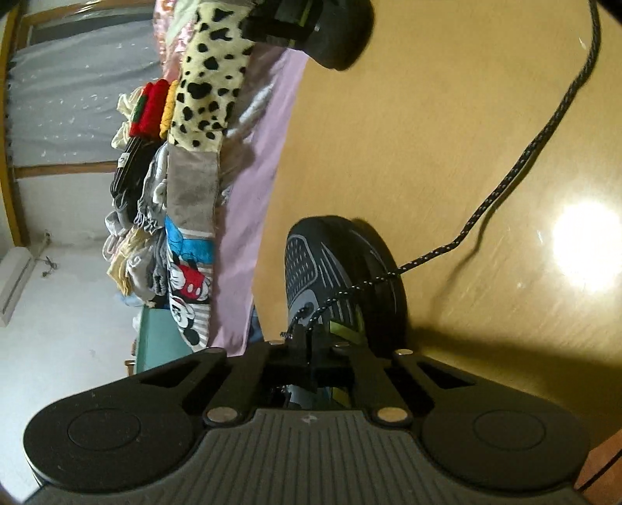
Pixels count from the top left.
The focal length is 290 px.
farther of the point at (306, 36) and the point at (190, 335): the point at (190, 335)
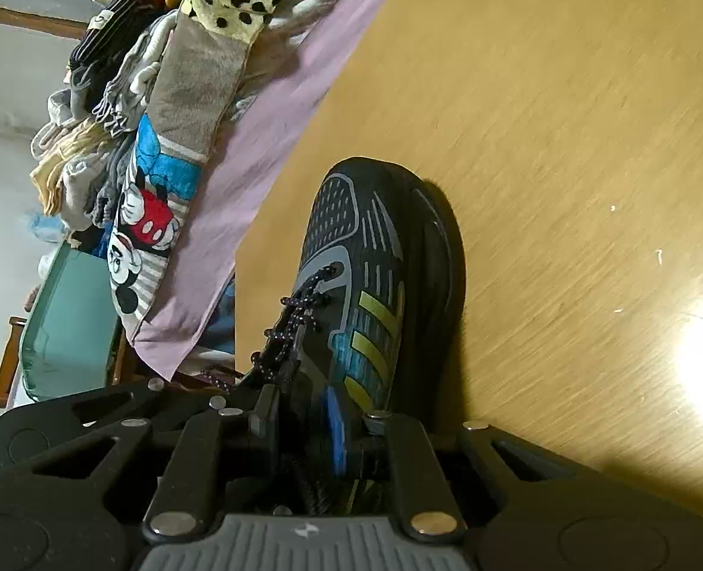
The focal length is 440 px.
farther of the point at (647, 186) and the point at (282, 26): the point at (282, 26)
